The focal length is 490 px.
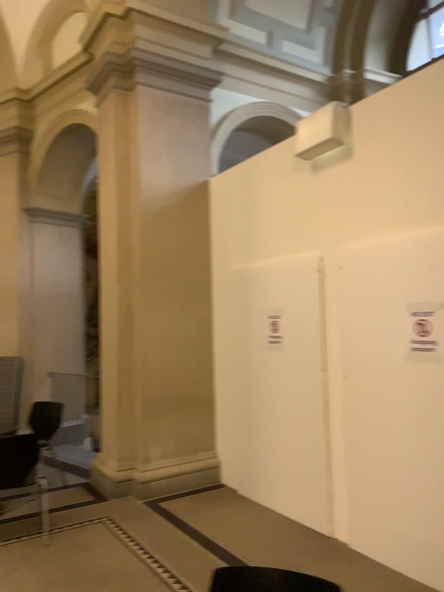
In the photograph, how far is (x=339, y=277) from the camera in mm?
3590

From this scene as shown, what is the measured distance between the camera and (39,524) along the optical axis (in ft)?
12.5

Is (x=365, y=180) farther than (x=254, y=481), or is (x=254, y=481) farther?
(x=254, y=481)

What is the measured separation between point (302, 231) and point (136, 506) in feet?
8.93

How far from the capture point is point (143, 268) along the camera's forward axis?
15.6 ft

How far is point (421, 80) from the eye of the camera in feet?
10.1

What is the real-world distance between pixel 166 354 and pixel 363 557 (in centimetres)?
246

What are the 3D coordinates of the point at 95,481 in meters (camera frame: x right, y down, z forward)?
(-1.17, 1.71, 4.51)

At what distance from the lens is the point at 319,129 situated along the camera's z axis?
3.60 meters

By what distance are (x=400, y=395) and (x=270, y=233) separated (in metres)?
1.82

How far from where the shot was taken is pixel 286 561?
3.23m

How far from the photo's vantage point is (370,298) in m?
3.33

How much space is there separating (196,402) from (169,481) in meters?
0.78

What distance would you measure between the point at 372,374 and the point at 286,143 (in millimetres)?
1997

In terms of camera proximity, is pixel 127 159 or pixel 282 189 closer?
pixel 282 189

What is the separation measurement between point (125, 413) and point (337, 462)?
7.00 feet

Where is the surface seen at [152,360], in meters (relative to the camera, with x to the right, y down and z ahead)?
(-0.68, 0.64, 4.77)

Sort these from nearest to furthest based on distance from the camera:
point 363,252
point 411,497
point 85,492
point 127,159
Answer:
point 411,497 < point 363,252 < point 85,492 < point 127,159

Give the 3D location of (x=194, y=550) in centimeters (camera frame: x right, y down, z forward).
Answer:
(-20, 178, 342)

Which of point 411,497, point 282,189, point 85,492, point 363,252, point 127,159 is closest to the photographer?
point 411,497

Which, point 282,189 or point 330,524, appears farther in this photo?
point 282,189

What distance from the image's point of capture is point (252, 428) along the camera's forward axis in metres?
4.49

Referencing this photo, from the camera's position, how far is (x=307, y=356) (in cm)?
385
